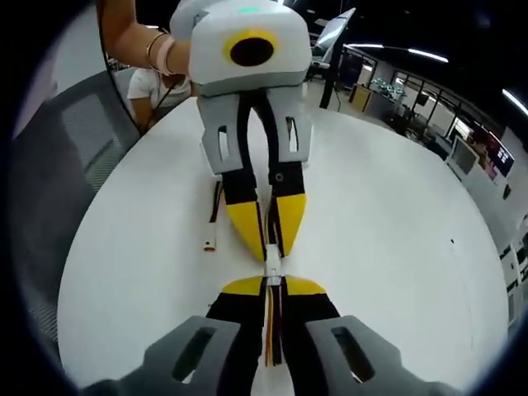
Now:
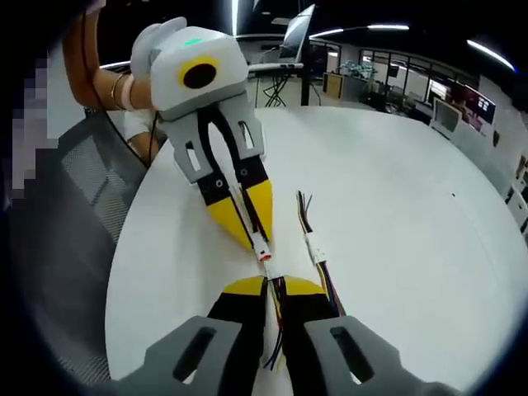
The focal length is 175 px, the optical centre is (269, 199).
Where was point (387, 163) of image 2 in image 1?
[390, 188]
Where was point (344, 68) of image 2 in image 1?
[374, 84]
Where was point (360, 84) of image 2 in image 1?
[387, 104]
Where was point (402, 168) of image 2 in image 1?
[405, 197]
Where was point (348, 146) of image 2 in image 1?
[353, 159]
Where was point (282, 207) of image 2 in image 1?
hidden
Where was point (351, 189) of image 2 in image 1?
[341, 206]
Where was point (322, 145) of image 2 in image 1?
[325, 151]
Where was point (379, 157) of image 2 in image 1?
[383, 178]
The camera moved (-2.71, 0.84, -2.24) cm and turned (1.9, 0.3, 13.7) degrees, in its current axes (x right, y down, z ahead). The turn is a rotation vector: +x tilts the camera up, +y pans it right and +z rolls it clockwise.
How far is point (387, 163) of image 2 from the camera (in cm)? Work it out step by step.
Match in image 1: (390, 188)
Lens distortion: too large to triangulate
Depth by eye ≈ 27.7 cm
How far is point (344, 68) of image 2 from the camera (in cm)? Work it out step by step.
Match in image 1: (374, 84)
Lens distortion: too large to triangulate
Depth by eye ≈ 367.8 cm
